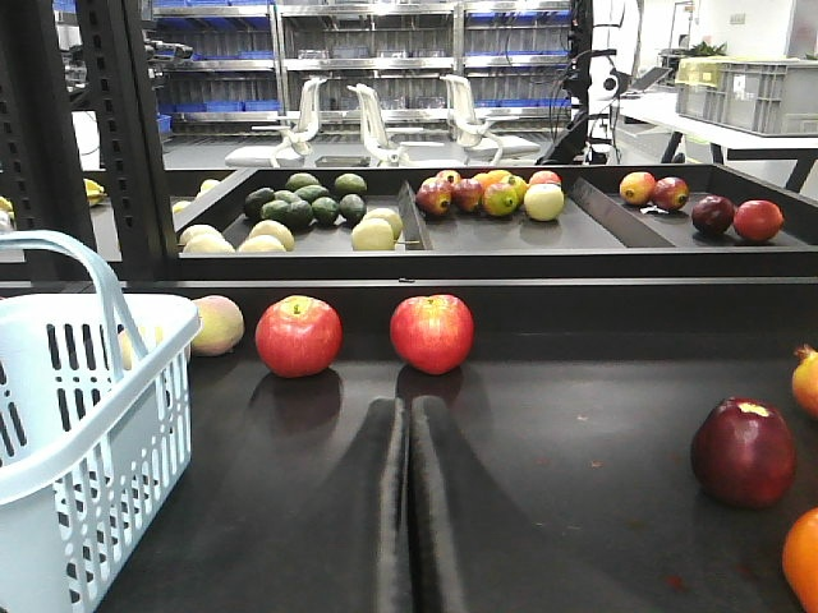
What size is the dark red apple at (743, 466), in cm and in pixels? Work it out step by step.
Actual span ≈ 8.3 cm
Opposite edges: (743, 399), (743, 506)
Apparent span = 506 - 399 = 107 px
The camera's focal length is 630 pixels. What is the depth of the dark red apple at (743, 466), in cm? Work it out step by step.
Depth = focal length · actual span / apparent span = 630 · 8.3 / 107 = 48.9 cm
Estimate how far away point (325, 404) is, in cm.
67.9
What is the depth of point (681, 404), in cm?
67.2
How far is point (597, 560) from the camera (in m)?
0.467
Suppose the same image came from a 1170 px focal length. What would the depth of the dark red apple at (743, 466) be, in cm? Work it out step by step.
Depth = focal length · actual span / apparent span = 1170 · 8.3 / 107 = 90.8 cm
